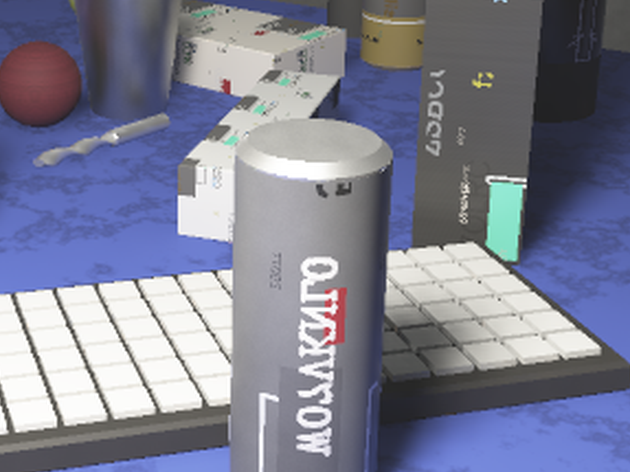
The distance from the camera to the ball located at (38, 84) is 841 mm.
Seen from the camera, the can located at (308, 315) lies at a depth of 466 mm.
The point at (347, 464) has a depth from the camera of 494 mm.
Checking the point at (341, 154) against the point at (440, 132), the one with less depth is the point at (341, 154).
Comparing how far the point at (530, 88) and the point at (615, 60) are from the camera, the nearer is the point at (530, 88).
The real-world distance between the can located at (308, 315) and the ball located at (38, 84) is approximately 428 mm.
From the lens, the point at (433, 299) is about 631 mm away.
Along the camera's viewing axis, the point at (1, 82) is 849 mm out.
